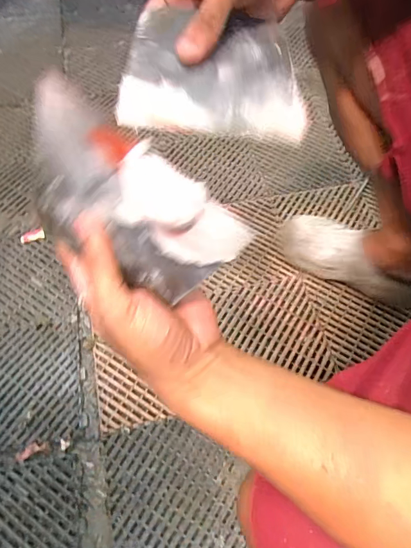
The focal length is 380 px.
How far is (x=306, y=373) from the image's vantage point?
655mm

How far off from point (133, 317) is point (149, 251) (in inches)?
1.71

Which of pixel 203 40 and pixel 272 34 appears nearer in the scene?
pixel 203 40

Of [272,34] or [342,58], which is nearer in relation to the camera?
[272,34]

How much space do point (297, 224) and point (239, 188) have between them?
0.593 ft

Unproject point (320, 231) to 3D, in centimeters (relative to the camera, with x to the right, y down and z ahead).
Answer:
(21.4, -7.9, 71.7)

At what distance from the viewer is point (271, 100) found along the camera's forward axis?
0.301 metres

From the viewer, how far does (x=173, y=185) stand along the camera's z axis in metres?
0.217

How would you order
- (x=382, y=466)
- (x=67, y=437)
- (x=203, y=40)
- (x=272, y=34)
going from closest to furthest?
(x=382, y=466) < (x=203, y=40) < (x=272, y=34) < (x=67, y=437)

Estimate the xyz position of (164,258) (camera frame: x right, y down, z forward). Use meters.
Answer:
(-0.027, -0.010, 0.245)

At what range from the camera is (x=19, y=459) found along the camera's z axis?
0.584 meters

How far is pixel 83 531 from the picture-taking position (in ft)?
1.792

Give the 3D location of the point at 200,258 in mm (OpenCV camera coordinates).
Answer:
(-3, -10, 235)

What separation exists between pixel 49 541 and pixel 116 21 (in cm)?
124.2

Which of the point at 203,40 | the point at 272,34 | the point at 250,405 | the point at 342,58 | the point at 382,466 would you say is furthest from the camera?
the point at 342,58

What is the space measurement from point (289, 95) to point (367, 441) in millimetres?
253

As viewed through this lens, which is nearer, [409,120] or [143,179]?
[143,179]

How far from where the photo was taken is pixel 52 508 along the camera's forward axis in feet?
1.819

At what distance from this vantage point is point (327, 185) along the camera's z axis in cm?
86.5

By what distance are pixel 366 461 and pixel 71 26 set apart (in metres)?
1.288

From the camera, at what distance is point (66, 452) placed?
0.591 m

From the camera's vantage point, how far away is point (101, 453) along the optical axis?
59.0 centimetres

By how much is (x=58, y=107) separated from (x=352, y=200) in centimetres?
74.0
